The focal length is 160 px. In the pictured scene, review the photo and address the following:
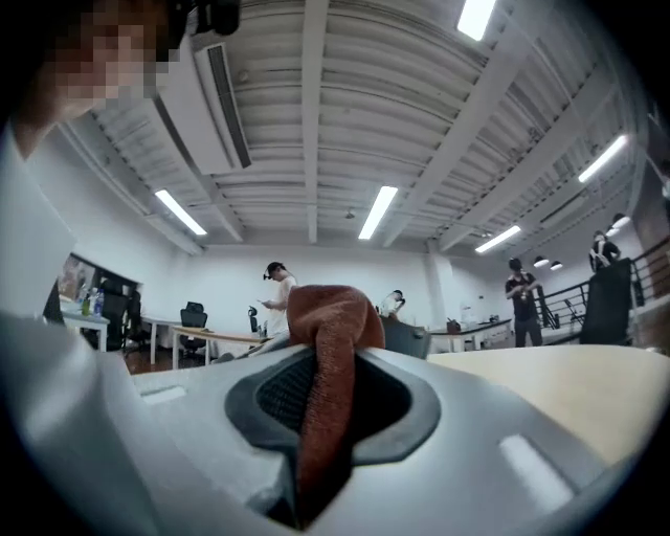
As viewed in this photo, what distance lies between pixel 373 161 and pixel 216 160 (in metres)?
2.134

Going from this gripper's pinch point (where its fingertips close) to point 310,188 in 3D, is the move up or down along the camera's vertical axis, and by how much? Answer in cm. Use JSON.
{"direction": "up", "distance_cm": 126.0}

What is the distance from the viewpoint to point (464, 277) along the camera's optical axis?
12.529 ft

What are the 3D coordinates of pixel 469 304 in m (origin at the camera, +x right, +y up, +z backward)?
(3.598, -0.965, -3.479)

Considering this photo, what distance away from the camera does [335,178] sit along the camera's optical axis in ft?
7.611

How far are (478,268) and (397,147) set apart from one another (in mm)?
4596

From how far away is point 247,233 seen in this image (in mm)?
3668

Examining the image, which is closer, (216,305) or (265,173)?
(265,173)

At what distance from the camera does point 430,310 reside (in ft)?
11.478

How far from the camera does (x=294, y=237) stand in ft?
12.319

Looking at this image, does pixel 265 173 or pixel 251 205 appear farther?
pixel 251 205

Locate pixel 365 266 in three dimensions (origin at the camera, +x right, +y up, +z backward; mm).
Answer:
(695, 49, -3713)

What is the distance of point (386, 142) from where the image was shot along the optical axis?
171.1 cm

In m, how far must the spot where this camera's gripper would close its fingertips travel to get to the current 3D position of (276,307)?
1.733

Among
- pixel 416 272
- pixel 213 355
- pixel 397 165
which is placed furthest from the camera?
pixel 416 272

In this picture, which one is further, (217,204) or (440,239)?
(440,239)

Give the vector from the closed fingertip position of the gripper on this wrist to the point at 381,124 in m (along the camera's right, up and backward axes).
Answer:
(0.549, 1.801, -1.365)

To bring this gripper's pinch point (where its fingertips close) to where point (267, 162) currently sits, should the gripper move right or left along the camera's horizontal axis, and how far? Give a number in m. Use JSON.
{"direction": "left", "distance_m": 1.020}

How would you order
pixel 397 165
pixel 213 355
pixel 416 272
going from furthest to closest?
1. pixel 416 272
2. pixel 213 355
3. pixel 397 165

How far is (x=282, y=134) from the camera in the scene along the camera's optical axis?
5.206 feet

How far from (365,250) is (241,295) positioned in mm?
3130

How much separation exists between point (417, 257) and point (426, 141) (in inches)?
113.80

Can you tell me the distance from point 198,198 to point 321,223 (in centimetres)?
266.9

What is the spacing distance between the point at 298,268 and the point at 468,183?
3.832 metres

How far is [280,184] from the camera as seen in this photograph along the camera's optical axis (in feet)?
7.853

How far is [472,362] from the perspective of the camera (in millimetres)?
459

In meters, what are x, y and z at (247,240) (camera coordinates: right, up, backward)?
(-2.234, 0.710, -3.621)
